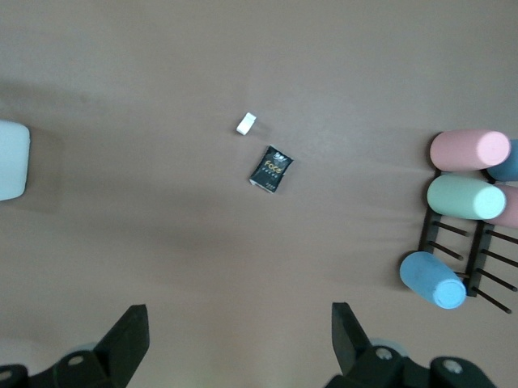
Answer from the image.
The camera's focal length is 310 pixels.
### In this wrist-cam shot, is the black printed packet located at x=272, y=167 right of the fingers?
yes

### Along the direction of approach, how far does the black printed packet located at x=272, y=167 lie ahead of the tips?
0.424 m

